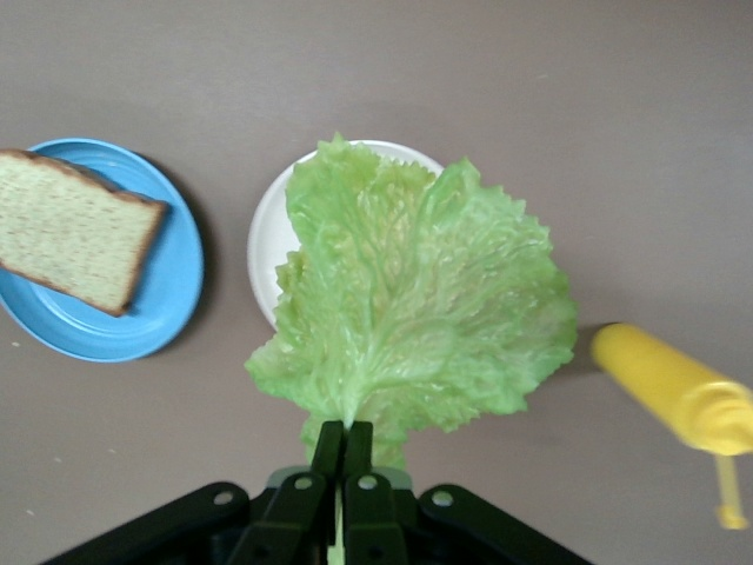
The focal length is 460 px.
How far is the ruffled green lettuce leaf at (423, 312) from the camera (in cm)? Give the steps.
Real span ≈ 10.0 cm
Opposite edges: (278, 283), (573, 342)
Span in pixels = √((573 - 278)² + (342 - 283)²) = 301 px
Depth = focal length × real span / span in pixels = 460 × 10.0 / 301 = 15.3 cm
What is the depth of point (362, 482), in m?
0.118
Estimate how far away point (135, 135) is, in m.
0.397
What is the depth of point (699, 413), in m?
0.274
